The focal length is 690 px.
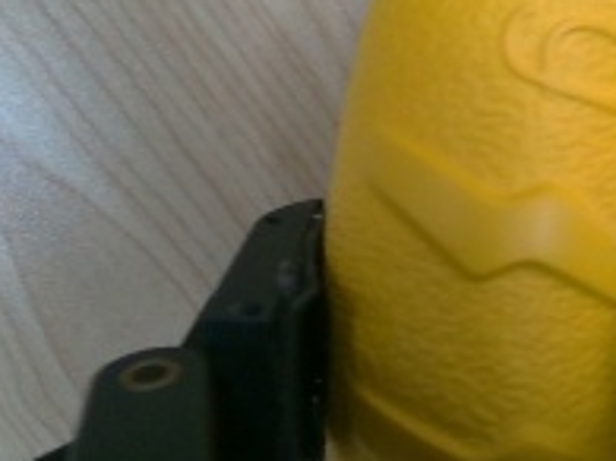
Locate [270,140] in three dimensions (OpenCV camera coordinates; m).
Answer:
(-0.006, -0.014, 0.109)

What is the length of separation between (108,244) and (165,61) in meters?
0.03

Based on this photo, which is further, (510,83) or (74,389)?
(74,389)

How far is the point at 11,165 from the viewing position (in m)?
0.12

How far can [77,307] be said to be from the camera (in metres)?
0.12

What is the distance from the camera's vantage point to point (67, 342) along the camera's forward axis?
119mm

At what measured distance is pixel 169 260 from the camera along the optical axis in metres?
0.11

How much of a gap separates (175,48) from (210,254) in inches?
1.28

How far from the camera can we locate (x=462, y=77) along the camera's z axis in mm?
62

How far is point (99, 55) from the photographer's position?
11.2cm

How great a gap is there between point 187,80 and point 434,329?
0.06 metres

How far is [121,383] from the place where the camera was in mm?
69

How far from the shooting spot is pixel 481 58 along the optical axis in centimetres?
6.1

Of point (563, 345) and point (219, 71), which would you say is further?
point (219, 71)

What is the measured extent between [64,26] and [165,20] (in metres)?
0.02

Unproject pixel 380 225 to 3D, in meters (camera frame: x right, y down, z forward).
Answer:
(0.007, 0.000, 0.069)

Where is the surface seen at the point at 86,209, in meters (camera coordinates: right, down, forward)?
(-0.035, -0.003, 0.115)

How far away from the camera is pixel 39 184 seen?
116 mm

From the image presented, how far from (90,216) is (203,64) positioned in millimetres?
30
